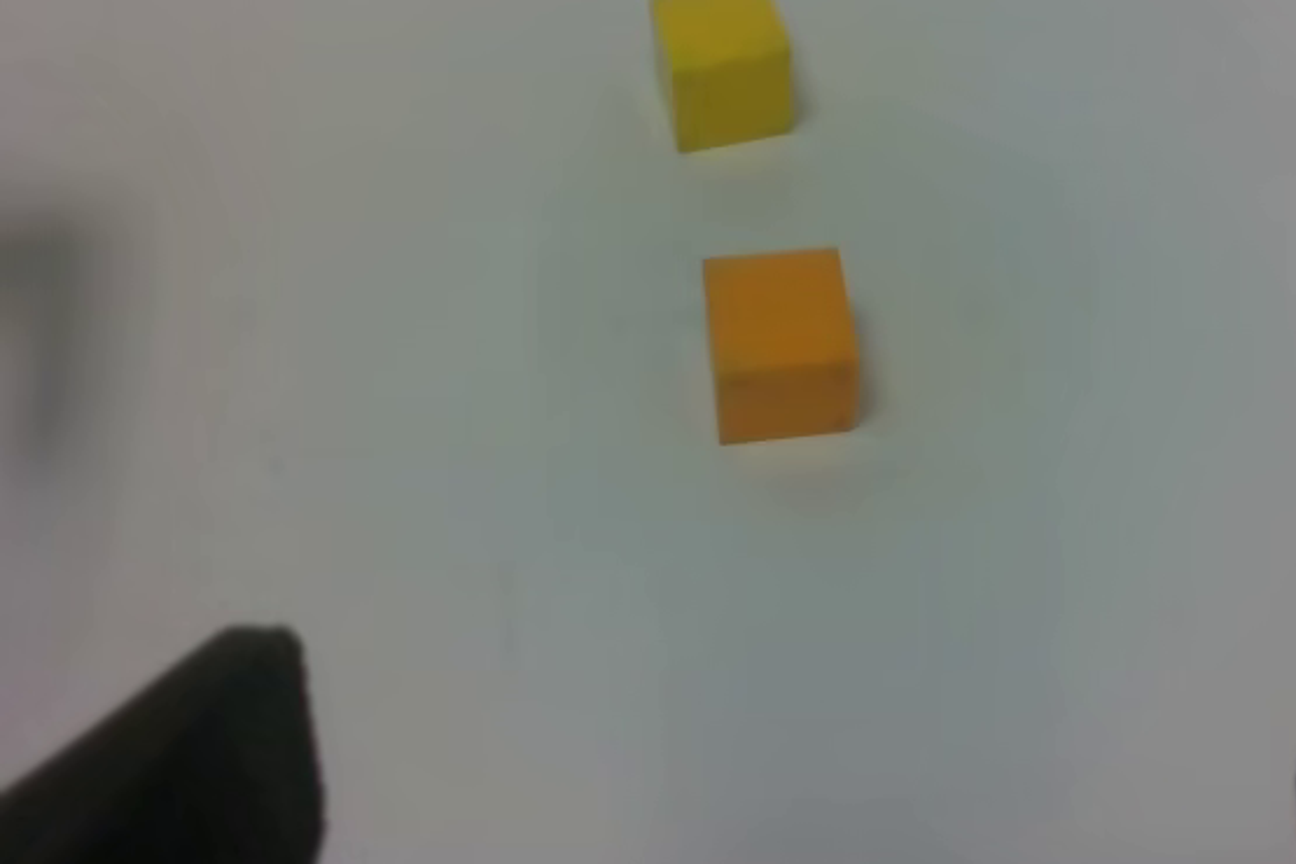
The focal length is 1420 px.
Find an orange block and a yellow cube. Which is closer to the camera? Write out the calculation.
Orange block: pixel (785, 363), depth ≈ 38.8 cm
Yellow cube: pixel (718, 29), depth ≈ 46.8 cm
Depths: 38.8 < 46.8
Closer to the camera: orange block
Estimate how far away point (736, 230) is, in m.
0.47
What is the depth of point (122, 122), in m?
0.49
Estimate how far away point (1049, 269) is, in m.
0.46
